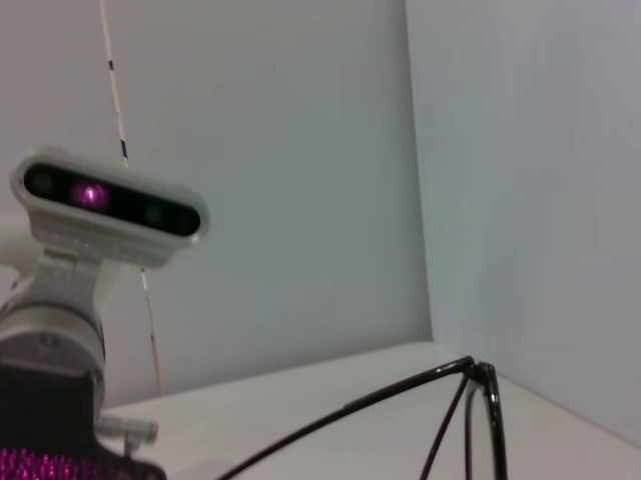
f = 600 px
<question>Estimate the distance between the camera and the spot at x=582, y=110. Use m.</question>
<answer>0.537</answer>
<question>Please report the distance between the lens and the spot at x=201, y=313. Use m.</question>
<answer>0.740</answer>
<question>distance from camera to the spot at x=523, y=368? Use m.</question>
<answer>0.677</answer>
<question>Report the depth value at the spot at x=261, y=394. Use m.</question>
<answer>0.728</answer>
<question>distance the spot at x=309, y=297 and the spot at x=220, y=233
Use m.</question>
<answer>0.150</answer>
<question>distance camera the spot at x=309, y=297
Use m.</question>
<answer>0.801</answer>
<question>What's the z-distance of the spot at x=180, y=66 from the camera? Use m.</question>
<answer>0.688</answer>
